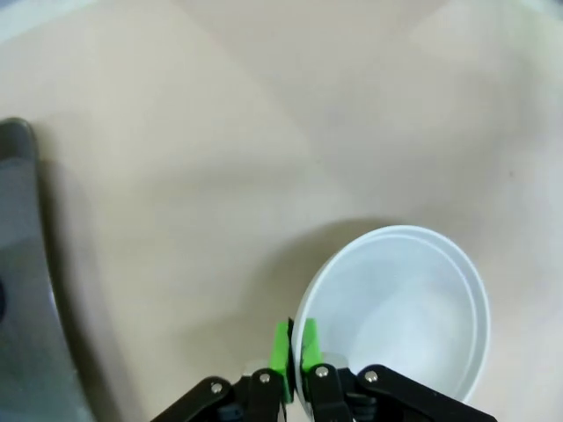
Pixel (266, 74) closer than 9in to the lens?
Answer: yes
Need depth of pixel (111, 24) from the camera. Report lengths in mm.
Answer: approx. 160mm
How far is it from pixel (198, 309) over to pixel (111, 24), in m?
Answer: approx. 0.189m
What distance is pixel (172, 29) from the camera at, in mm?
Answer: approx. 166mm
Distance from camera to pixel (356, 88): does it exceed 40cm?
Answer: no
